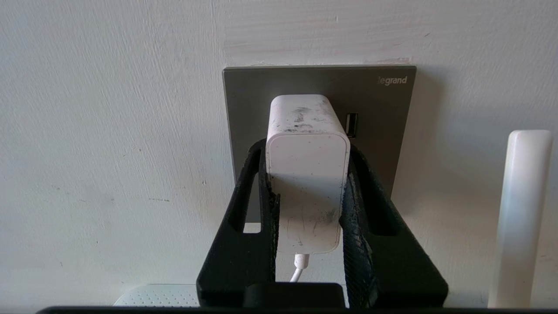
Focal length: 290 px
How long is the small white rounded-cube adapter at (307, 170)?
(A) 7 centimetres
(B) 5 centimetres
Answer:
(A) 7 centimetres
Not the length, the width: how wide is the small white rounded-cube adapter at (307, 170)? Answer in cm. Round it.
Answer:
3 centimetres.
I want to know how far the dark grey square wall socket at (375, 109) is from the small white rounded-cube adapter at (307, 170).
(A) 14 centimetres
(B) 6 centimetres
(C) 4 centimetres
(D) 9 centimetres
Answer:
(B) 6 centimetres
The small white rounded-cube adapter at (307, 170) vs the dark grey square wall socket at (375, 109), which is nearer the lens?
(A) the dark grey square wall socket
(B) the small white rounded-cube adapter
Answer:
(B) the small white rounded-cube adapter
